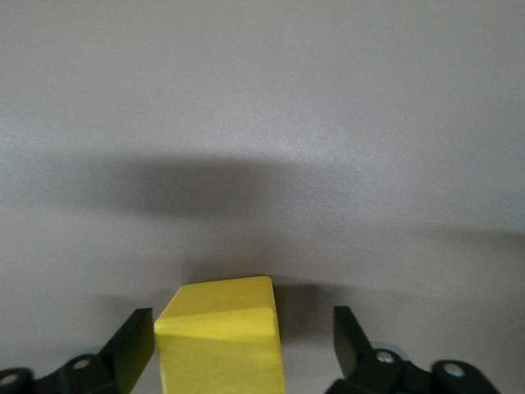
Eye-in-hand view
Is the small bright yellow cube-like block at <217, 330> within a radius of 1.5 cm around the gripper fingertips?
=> no
